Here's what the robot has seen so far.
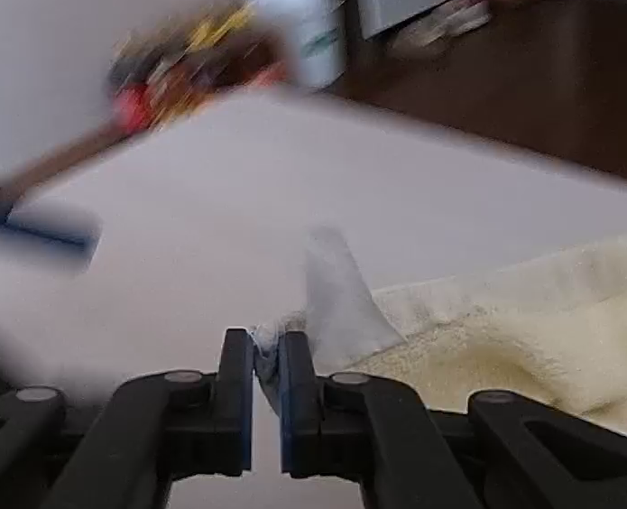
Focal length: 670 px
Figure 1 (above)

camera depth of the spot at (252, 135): 0.51 m
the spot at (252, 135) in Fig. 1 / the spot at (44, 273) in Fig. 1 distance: 0.20 m
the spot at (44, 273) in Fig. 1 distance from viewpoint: 0.40 m
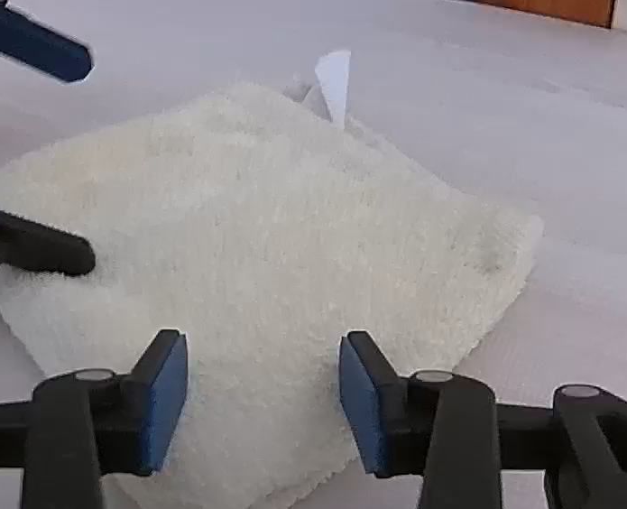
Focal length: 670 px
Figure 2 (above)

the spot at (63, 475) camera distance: 0.07 m
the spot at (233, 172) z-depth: 0.23 m
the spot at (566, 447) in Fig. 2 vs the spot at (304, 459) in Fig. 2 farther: the spot at (304, 459) in Fig. 2
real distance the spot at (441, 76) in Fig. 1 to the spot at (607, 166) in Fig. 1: 0.76 m
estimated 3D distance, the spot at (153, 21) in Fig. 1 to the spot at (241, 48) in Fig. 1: 0.32 m
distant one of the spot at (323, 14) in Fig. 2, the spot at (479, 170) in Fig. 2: the spot at (323, 14) in Fig. 2
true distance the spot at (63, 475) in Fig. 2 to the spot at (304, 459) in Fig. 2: 0.09 m
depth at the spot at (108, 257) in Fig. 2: 0.20 m
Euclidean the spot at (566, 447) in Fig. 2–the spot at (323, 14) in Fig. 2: 0.32 m
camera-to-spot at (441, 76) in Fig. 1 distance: 2.20 m
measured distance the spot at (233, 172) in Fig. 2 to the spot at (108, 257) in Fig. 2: 0.05 m
